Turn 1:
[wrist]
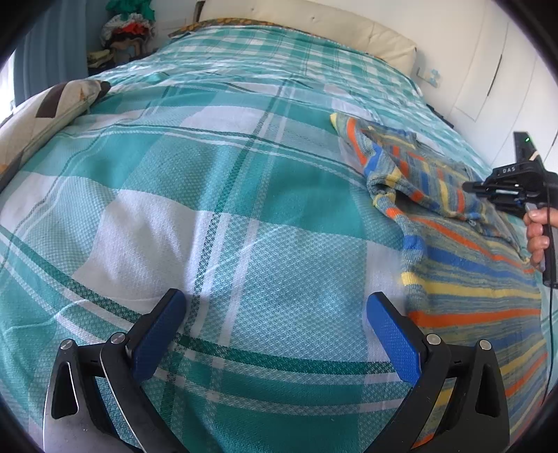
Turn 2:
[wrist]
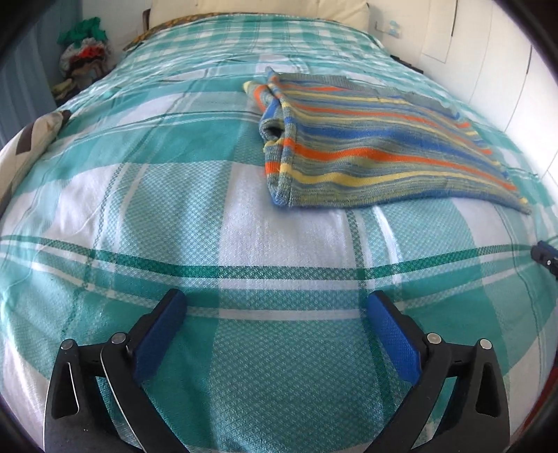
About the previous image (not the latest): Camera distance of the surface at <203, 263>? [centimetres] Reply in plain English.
It's roughly 10.1 centimetres from the lens.

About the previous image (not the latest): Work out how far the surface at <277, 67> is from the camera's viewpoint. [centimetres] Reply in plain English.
That's 58.6 centimetres.

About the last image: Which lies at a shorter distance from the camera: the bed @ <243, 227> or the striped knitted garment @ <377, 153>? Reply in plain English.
Going with the bed.

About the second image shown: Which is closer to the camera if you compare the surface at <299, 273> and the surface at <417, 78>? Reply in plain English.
I'd say the surface at <299, 273>.

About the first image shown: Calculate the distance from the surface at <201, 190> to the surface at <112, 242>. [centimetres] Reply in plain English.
I'd say 6.6 centimetres.

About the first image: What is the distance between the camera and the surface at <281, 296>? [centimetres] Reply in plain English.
Somewhere near 9.9 centimetres.

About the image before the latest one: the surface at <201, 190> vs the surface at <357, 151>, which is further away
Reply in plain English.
I think the surface at <357, 151>.

